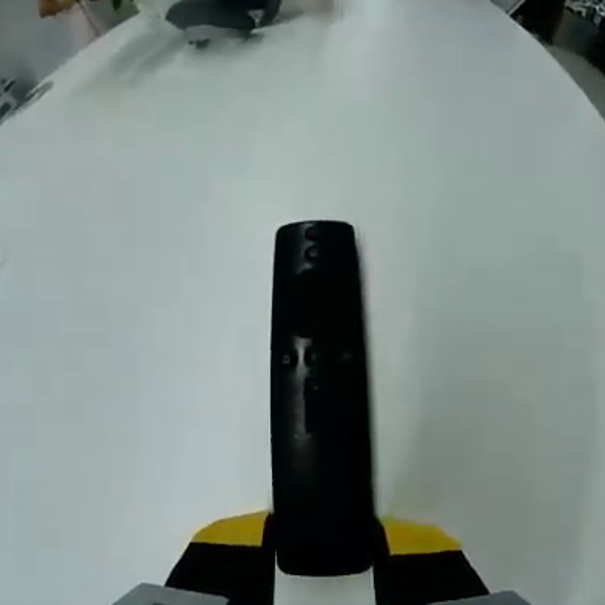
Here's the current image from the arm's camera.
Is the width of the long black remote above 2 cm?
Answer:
yes
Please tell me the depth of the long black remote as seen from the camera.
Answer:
10.2 cm
